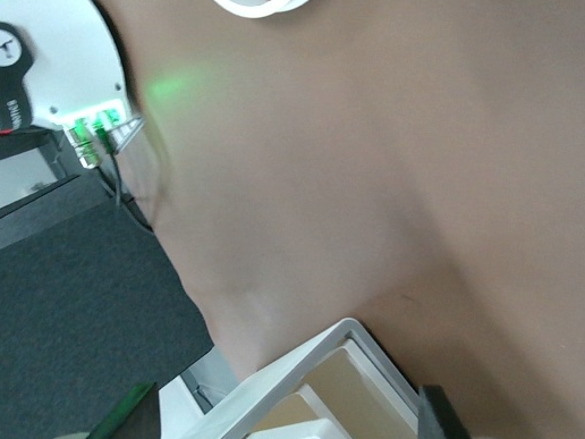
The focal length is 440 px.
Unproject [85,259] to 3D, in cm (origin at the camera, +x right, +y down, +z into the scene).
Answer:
(-119.7, 23.3, 260.1)

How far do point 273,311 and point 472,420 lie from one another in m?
0.27

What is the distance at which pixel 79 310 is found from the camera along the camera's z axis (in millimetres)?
2526

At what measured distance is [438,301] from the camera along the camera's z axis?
346mm

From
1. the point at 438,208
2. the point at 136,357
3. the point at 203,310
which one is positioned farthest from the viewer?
the point at 136,357

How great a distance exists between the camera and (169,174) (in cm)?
60.3

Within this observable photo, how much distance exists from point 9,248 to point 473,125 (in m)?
2.71

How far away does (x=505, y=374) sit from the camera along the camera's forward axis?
0.33 m

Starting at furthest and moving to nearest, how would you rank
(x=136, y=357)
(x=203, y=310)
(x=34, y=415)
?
(x=136, y=357) > (x=34, y=415) > (x=203, y=310)

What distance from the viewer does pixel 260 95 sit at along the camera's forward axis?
391 mm

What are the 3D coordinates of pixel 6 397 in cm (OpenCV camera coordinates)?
(-145.4, 90.8, 225.7)

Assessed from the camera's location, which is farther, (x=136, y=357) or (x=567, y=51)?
(x=136, y=357)

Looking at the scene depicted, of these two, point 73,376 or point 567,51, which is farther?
point 73,376

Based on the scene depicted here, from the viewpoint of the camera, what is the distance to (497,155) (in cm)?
25.7

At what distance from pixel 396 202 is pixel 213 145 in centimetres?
23.5

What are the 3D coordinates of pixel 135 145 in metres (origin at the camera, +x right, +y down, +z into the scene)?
(-0.221, -0.104, 0.640)

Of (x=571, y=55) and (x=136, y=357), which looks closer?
(x=571, y=55)

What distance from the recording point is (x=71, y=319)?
249.5 centimetres

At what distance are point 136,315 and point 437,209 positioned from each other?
2.67 metres

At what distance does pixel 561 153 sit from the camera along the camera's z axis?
0.23 m

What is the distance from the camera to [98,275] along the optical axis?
2619mm

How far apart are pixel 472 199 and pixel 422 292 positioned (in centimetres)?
10.4
